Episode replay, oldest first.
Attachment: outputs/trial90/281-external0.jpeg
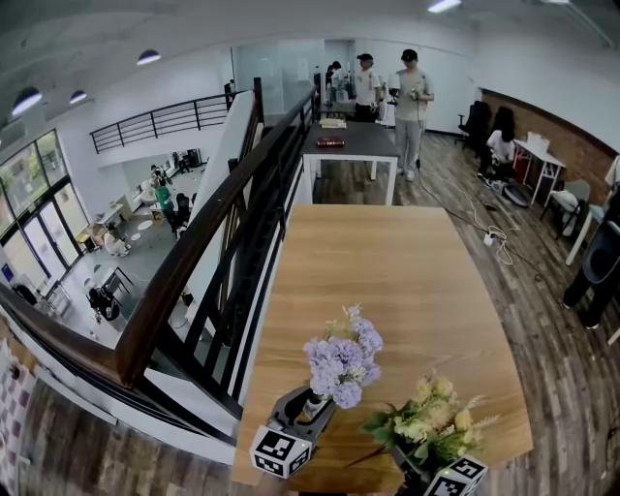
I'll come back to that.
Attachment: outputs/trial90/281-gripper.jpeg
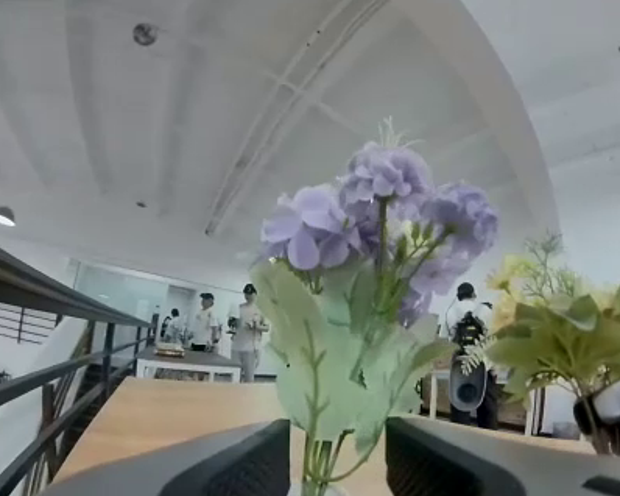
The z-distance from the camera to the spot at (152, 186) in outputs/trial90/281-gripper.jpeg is 4.17 meters.
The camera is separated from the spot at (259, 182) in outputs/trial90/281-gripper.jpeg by 3.94 meters.
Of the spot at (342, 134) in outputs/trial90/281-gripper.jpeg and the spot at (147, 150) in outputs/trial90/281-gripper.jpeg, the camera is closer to the spot at (342, 134) in outputs/trial90/281-gripper.jpeg.
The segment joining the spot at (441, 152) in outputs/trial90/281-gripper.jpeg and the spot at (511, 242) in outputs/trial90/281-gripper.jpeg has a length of 1.55 meters.
